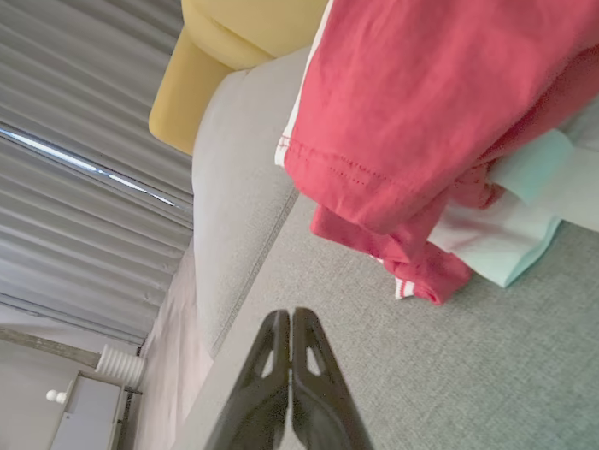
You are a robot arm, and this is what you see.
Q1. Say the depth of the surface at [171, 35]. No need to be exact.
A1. Roughly 338 cm from the viewpoint.

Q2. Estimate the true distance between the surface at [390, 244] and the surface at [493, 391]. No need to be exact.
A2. They're about 6 cm apart.

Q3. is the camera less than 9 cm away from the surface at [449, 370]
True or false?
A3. false

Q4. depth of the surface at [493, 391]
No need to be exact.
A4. Approximately 14 cm.

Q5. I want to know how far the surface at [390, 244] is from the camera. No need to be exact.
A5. Its depth is about 17 cm.

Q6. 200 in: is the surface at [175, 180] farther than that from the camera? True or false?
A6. false

